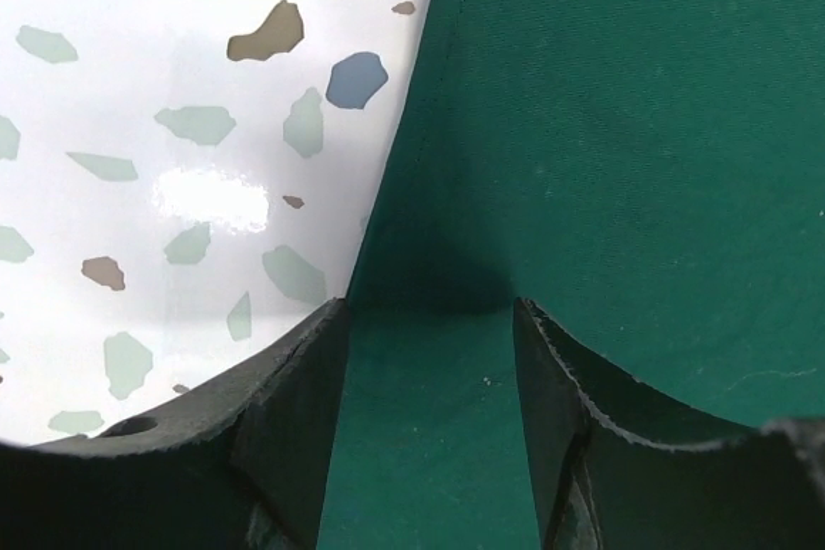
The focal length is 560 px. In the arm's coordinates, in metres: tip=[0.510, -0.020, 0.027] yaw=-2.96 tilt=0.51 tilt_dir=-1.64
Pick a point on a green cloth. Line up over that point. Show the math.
Green cloth: at (650, 144)
Going straight down, the gripper lands at: (429, 291)
Error right in the picture ≈ 0.060 m
Error up in the picture ≈ 0.041 m
Picture right, in the arm's axes = (cos(yaw), sin(yaw)) = (cos(-2.96), sin(-2.96)) = (-0.984, -0.181)
Picture up, in the arm's axes = (-sin(yaw), cos(yaw)) = (0.181, -0.984)
Move = error right × picture right + error up × picture up = 0.060 × (-0.984, -0.181) + 0.041 × (0.181, -0.984) = (-0.052, -0.051) m
Goal = tip + move = (0.510, -0.020) + (-0.052, -0.051) = (0.458, -0.071) m
Distance to move = √((-0.052)² + (-0.051)²) = 0.073 m
Lined up already (within 0.02 m)? 0.073 ≥ 0.02, so no
